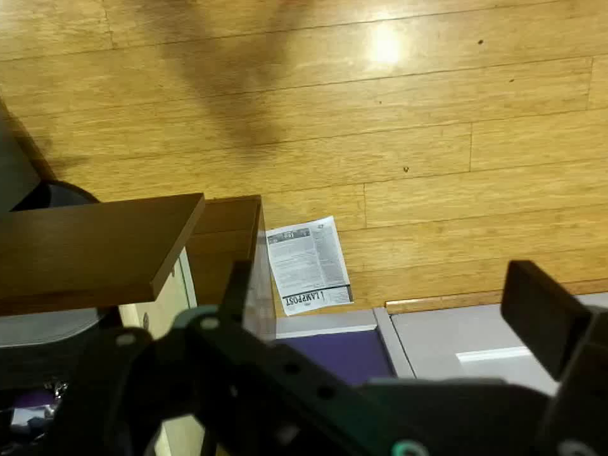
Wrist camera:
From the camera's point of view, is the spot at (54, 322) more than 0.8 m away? nope
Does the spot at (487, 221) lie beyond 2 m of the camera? nope
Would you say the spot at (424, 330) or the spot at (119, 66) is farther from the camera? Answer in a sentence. Depth comparison of the spot at (424, 330) and the spot at (119, 66): the farther is the spot at (424, 330).
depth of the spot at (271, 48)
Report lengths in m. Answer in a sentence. The spot at (271, 48) sits 1.180 m from the camera.
